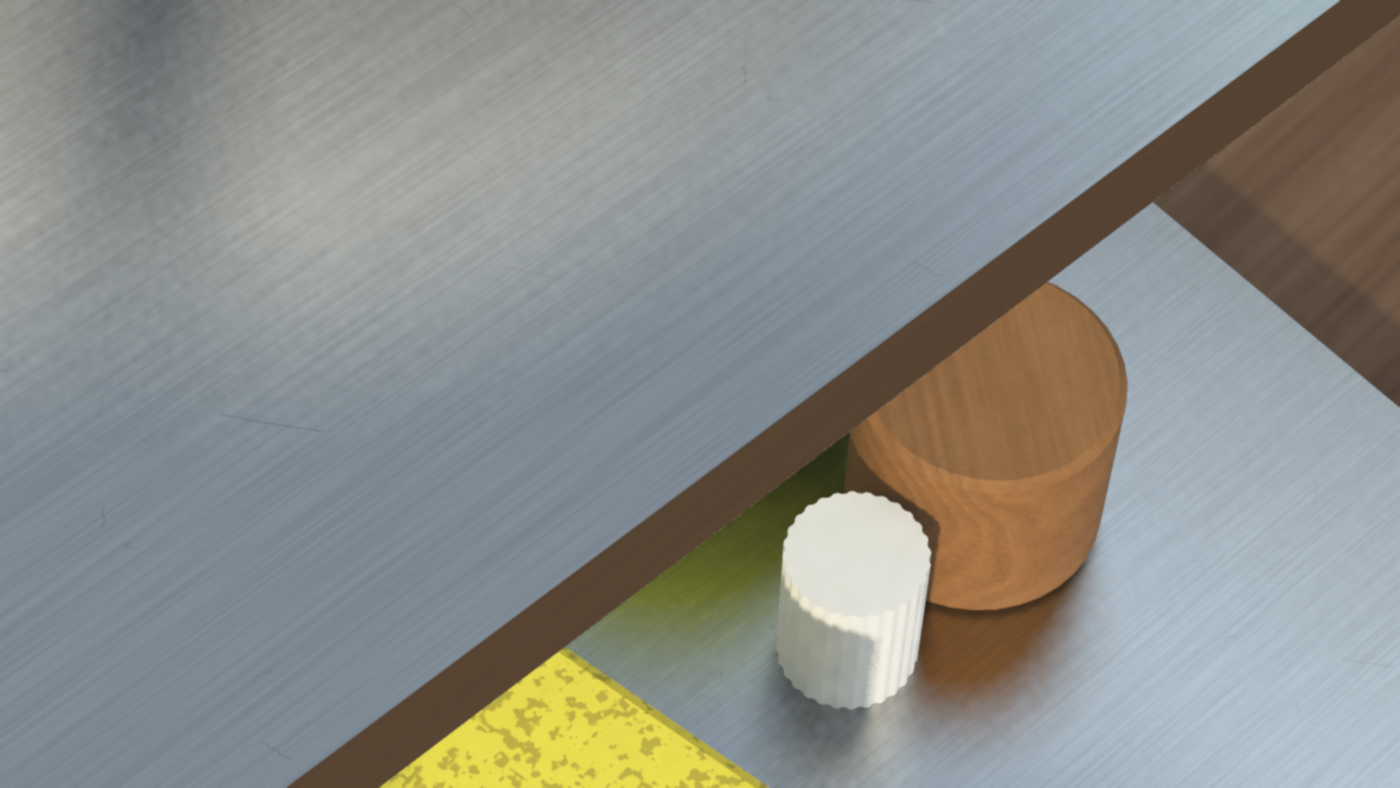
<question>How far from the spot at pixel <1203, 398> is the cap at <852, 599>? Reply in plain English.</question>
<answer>Around 7.7 centimeters.</answer>
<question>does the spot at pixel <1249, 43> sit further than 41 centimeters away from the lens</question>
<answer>Nope.</answer>
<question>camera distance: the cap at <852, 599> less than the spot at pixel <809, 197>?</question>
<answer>Nope.</answer>
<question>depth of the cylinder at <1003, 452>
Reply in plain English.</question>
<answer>46.3 centimeters, roughly.</answer>
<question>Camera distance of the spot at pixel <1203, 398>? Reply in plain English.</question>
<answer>The spot at pixel <1203, 398> sits about 50.9 centimeters away.</answer>
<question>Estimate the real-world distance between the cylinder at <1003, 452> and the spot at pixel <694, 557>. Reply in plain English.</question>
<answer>approx 5.2 centimeters</answer>
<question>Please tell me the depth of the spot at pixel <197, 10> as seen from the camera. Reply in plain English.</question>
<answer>Maybe 25.0 centimeters.</answer>
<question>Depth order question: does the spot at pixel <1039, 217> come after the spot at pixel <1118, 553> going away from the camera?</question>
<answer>Nope.</answer>
